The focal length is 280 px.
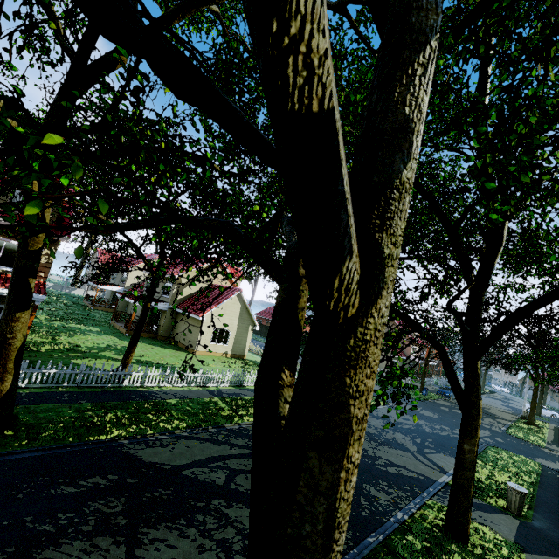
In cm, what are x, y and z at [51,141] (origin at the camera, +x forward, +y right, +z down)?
(240, -196, -118)

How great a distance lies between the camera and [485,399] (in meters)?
46.8

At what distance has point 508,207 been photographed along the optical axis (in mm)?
5039

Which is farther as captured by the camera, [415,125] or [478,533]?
[478,533]

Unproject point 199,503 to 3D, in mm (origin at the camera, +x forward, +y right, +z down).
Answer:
(7492, -2142, 6005)

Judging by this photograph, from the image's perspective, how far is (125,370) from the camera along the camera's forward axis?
14828 mm

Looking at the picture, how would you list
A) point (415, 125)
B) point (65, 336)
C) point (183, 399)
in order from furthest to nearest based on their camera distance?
point (65, 336) → point (183, 399) → point (415, 125)

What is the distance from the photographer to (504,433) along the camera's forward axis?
81.9ft

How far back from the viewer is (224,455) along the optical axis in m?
10.1

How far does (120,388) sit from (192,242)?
33.7 ft

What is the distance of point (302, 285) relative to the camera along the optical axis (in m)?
2.78

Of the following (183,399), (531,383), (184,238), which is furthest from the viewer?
(531,383)

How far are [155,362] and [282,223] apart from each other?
1799 centimetres

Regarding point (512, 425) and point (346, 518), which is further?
point (512, 425)

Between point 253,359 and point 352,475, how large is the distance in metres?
28.6

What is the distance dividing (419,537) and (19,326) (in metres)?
13.5

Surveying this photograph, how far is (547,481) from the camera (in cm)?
1550

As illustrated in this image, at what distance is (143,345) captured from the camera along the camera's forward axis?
2309 cm

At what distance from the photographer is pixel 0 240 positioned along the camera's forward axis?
12883 mm

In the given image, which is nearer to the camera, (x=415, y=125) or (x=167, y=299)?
(x=415, y=125)

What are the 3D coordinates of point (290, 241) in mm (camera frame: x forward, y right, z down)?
(3596, 140, -489)

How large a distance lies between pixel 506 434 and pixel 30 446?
33.2 m

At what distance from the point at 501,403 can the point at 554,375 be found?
125ft
